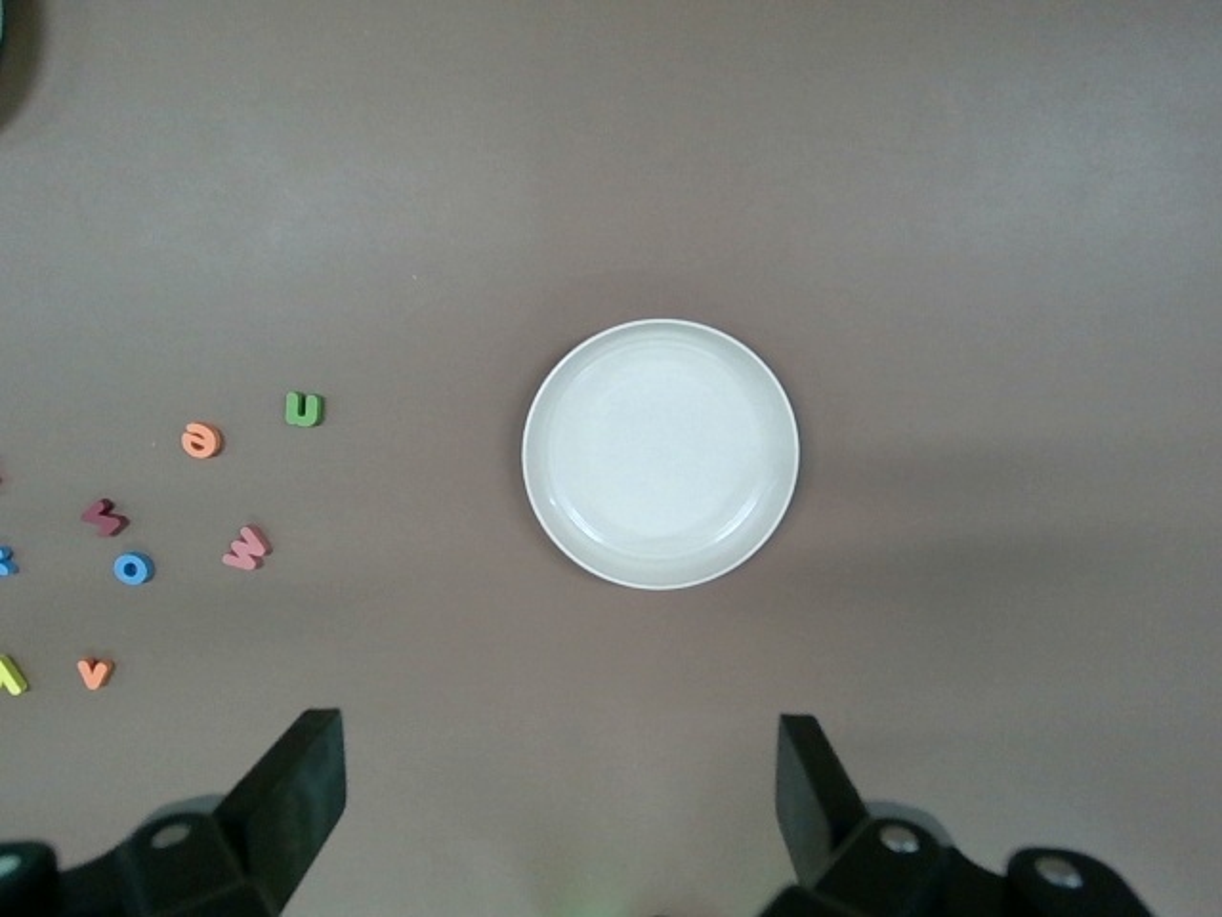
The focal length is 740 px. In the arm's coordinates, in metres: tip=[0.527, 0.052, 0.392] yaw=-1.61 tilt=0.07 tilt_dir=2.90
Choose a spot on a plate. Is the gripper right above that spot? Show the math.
Plate: pixel (659, 440)
Where the gripper would land: (603, 445)
Gap right in the picture ≈ 0.042 m
Gap up in the picture ≈ 0.003 m
Picture right, in the arm's axes = (cos(yaw), sin(yaw)) = (cos(-1.61), sin(-1.61)) = (-0.039, -0.999)
Picture up, in the arm's axes = (-sin(yaw), cos(yaw)) = (0.999, -0.039)
Move = gap right × picture right + gap up × picture up = 0.042 × (-0.039, -0.999) + 0.003 × (0.999, -0.039) = (0.001, -0.042) m
New position = tip + move = (0.527, 0.052) + (0.001, -0.042) = (0.528, 0.010) m
Length of the move = √(0.001² + (-0.042)²) = 0.042 m
Lined up (within 0.02 m)? 0.042 ≥ 0.02, so no
